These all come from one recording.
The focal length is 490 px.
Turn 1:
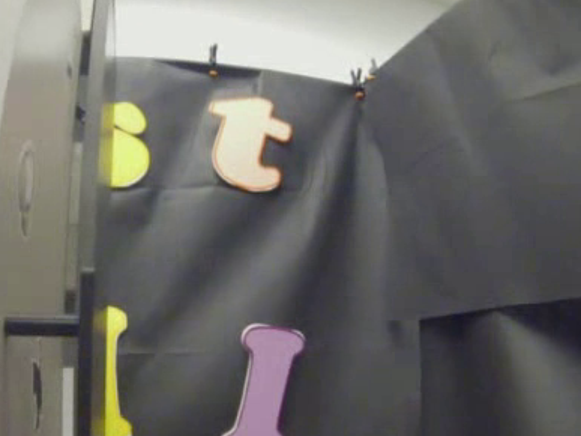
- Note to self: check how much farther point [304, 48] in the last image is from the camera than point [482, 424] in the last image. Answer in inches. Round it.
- 24 in.
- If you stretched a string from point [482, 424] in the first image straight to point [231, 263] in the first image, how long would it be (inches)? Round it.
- 24 in.
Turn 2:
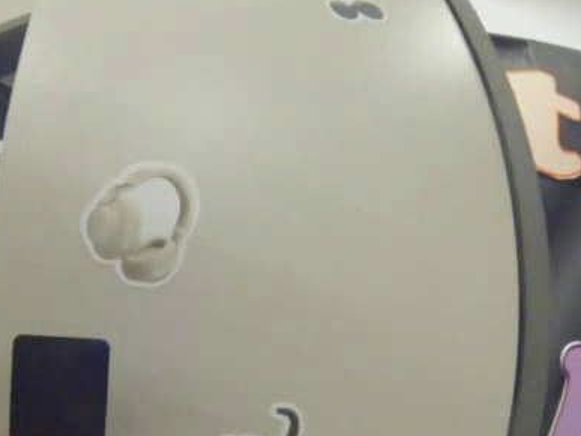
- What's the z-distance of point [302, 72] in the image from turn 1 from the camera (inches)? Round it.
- 50 in.
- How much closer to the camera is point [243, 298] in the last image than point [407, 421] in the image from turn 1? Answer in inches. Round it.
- 30 in.
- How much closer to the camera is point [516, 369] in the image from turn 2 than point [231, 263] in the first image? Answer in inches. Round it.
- 30 in.
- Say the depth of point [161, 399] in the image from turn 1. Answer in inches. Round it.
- 33 in.
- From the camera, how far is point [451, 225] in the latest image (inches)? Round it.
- 10 in.
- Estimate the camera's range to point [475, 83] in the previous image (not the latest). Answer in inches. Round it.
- 34 in.
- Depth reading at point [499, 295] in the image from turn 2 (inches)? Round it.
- 9 in.
